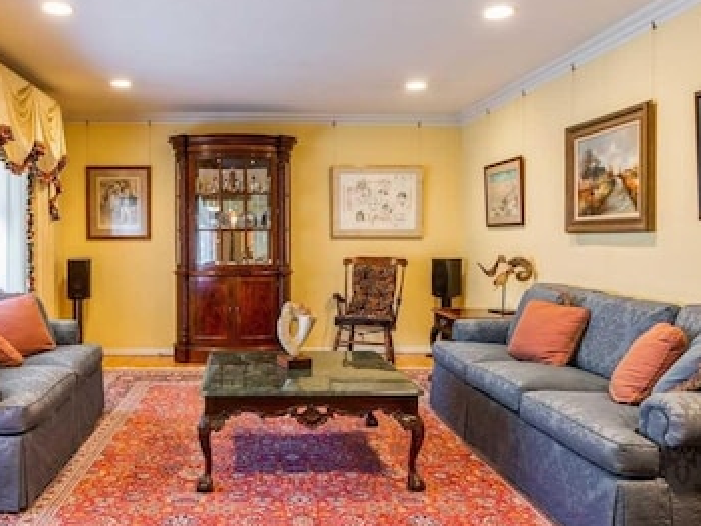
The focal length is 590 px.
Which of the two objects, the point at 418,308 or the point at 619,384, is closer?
the point at 619,384

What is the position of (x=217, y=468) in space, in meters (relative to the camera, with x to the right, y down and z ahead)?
(-0.72, 1.10, 3.09)

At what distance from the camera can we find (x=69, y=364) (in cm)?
327

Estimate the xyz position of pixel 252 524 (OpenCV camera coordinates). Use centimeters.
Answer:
(-44, 113, 251)

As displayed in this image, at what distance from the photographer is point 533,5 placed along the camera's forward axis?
3376mm

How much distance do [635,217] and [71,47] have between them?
12.1 ft

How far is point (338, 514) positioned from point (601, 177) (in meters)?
2.73

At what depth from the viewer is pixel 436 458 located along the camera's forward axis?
3.42m

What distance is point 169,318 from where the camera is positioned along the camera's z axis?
5.87 meters

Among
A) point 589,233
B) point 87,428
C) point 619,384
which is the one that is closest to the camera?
point 619,384

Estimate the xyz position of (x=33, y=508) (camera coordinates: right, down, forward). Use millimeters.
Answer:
(-1456, 1127, 2510)

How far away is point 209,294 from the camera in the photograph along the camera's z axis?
5505 millimetres

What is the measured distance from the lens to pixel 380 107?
579 centimetres

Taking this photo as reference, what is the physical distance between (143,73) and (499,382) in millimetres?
3293

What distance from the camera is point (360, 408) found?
292 centimetres

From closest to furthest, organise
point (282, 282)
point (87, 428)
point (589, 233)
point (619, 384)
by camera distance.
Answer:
point (619, 384)
point (87, 428)
point (589, 233)
point (282, 282)

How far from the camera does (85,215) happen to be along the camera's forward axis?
5.68 m

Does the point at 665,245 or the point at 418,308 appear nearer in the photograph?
the point at 665,245

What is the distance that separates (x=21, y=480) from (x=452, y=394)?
2622 mm

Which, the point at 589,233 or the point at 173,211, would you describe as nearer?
the point at 589,233

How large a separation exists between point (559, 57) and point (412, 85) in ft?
3.68

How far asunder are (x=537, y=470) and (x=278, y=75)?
3251mm

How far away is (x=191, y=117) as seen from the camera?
5.74 metres
